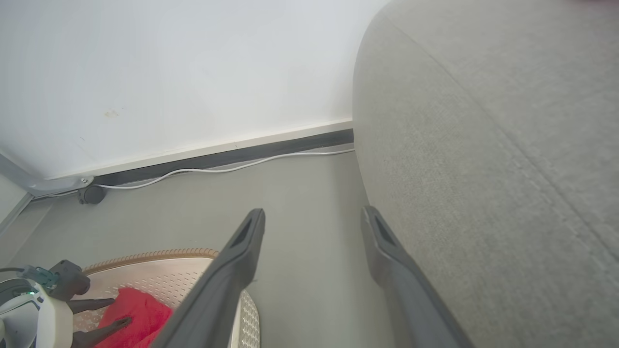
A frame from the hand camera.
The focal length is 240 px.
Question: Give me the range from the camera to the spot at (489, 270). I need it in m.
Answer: Estimated at 0.104 metres.

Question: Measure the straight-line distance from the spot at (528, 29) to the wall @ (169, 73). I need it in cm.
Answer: Roughly 56.5 centimetres.

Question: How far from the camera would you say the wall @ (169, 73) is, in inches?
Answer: 19.4 inches or so.

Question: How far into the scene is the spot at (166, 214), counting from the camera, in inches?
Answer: The depth is 23.1 inches.

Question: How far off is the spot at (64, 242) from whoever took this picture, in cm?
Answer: I'd say 59.8 centimetres.

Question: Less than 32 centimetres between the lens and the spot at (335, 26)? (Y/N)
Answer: N

